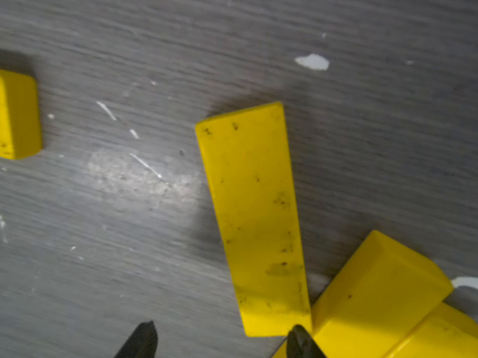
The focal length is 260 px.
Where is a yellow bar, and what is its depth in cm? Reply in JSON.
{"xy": [243, 143], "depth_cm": 8.8}
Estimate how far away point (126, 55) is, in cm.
9.6
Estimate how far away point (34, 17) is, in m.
0.097
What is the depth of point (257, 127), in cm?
8.5
